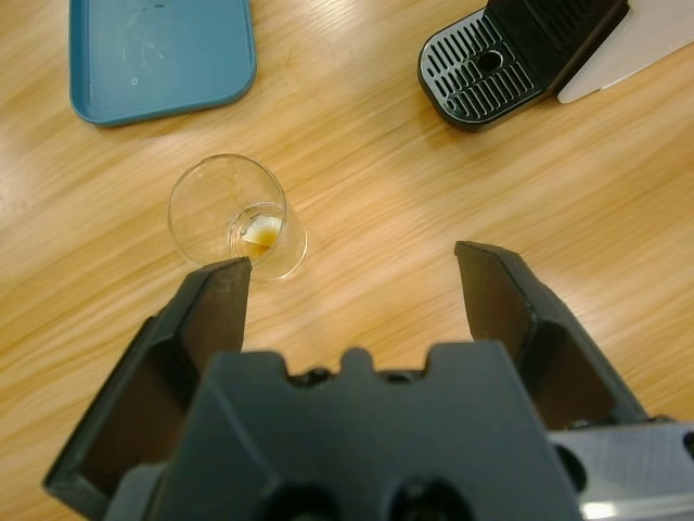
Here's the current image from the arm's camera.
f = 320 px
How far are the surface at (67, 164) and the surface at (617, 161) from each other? 47.5 cm
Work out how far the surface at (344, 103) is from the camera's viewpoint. 27.7 cm
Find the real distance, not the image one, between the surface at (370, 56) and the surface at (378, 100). 4.1 cm
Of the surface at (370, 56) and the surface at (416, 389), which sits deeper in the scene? the surface at (370, 56)
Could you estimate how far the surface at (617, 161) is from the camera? 26.2 cm
